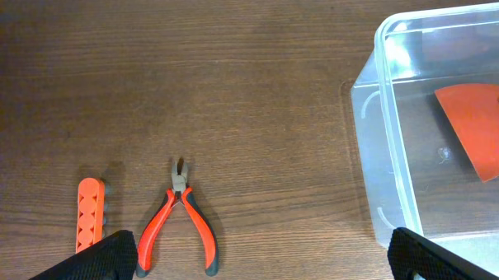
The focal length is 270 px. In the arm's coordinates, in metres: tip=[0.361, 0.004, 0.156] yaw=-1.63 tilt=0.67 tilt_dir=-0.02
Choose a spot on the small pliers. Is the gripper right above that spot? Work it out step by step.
Small pliers: at (178, 193)
Spot straight below the gripper: (268, 220)
Offset right in the picture ≈ -0.087 m
Offset up in the picture ≈ 0.024 m
Picture right, in the arm's axes = (cos(yaw), sin(yaw)) = (cos(-1.63), sin(-1.63)) = (-0.059, -0.998)
Picture up, in the arm's axes = (-sin(yaw), cos(yaw)) = (0.998, -0.059)
Move = offset right × picture right + offset up × picture up = -0.087 × (-0.059, -0.998) + 0.024 × (0.998, -0.059) = (0.029, 0.085) m
Goal = tip + move = (0.361, 0.004) + (0.029, 0.085) = (0.390, 0.089) m
Length of the move = √(0.029² + 0.085²) = 0.090 m
Lined up (within 0.02 m)? 0.090 ≥ 0.02, so no
